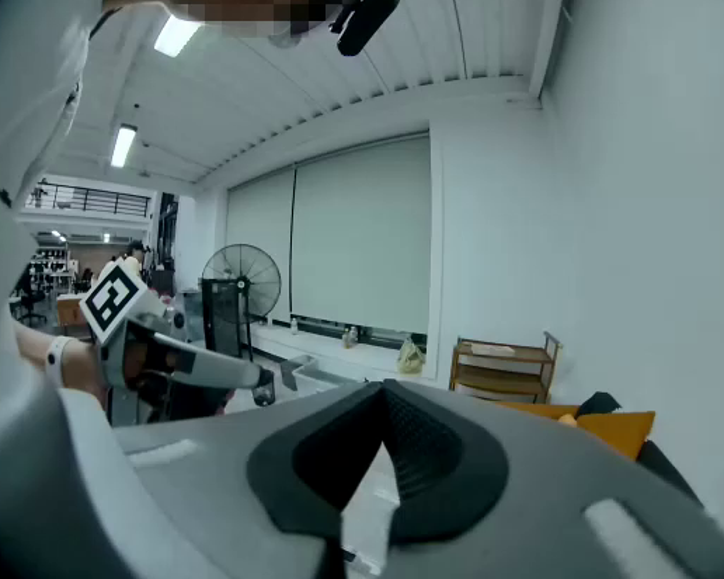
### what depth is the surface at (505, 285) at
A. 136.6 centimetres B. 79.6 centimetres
A

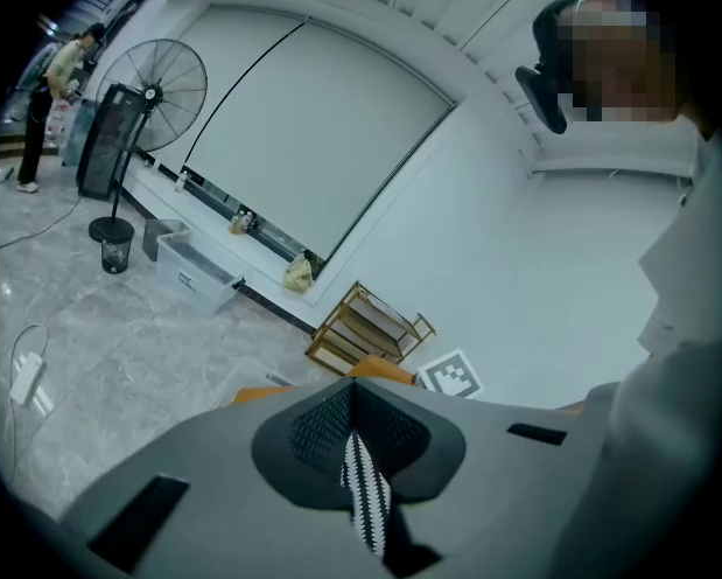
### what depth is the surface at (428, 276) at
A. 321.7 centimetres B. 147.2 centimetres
B

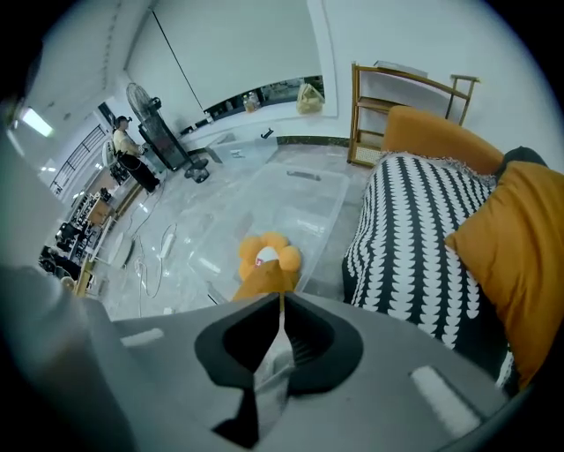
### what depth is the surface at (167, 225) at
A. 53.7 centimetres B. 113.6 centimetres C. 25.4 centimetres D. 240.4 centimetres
B

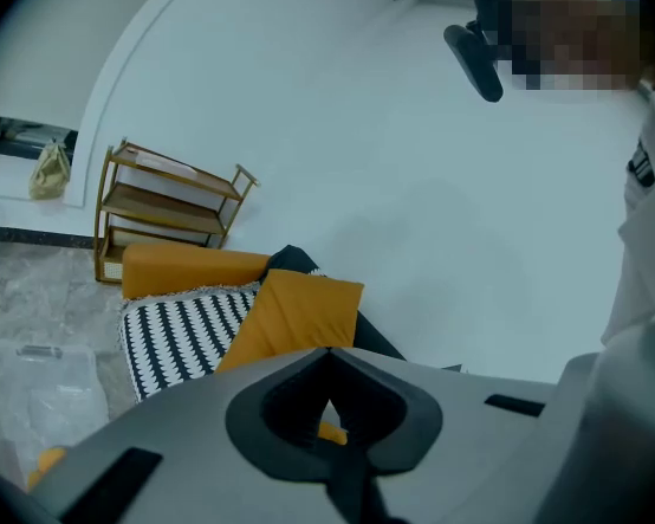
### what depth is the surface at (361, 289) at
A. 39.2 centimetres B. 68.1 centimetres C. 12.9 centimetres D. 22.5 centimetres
B

